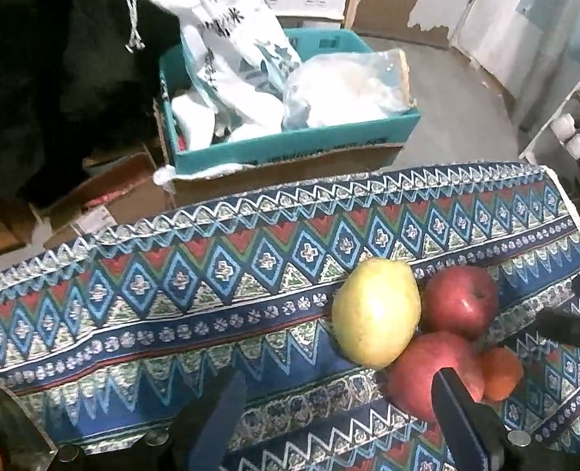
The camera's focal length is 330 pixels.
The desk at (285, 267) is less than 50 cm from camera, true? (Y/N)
Y
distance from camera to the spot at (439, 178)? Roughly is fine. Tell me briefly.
Around 33 cm.
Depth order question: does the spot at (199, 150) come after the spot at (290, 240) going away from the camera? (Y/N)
Y
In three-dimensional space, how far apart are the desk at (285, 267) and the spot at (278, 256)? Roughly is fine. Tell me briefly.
Around 1 cm.
